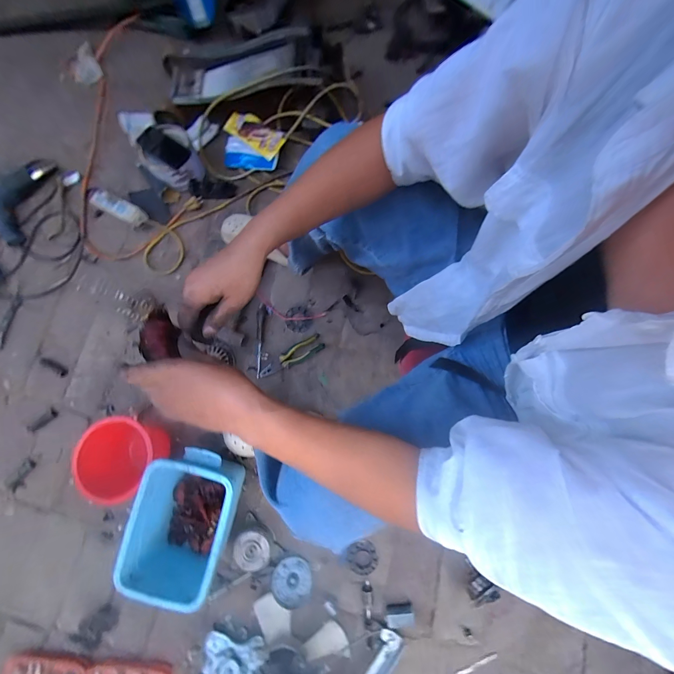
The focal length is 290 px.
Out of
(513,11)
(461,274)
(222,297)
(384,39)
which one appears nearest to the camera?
(513,11)

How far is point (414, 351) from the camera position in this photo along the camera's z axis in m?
0.620

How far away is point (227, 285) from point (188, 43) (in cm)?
126.1

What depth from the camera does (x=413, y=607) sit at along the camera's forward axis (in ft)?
2.296

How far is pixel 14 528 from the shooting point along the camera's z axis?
72.1cm

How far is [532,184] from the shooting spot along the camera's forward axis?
0.258 meters

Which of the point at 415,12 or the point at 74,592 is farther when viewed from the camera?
the point at 415,12

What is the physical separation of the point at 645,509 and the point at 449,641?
0.853m

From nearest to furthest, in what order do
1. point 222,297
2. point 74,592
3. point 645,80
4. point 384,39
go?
1. point 645,80
2. point 222,297
3. point 74,592
4. point 384,39

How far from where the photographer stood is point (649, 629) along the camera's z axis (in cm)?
15.5

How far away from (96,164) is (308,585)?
1.400 m

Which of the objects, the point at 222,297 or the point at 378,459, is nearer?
the point at 378,459

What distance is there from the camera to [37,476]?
2.471 ft

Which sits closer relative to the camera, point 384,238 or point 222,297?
point 222,297

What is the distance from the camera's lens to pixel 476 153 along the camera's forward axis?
0.266 metres

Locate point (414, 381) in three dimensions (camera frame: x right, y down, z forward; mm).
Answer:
(132, 76, 496)

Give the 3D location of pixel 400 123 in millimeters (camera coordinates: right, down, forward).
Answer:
(66, -221, 302)

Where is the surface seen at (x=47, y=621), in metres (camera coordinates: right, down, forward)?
(-0.686, 0.674, 0.690)

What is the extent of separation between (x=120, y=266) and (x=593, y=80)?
1.029 metres

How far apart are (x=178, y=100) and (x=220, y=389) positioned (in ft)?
3.403

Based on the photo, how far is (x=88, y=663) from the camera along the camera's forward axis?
67.3cm

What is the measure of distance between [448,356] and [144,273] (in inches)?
33.45

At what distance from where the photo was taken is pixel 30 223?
0.886 m
